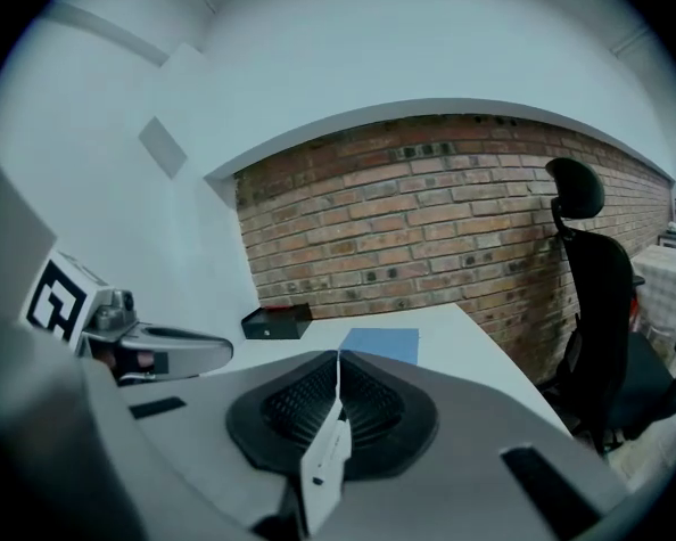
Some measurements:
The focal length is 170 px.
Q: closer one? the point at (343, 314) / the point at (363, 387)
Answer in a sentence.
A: The point at (363, 387) is closer.
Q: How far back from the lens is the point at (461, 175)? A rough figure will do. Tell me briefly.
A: Looks like 0.48 metres.
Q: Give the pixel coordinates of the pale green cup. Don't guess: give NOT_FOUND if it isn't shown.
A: NOT_FOUND
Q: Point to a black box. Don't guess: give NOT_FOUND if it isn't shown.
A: (278, 319)
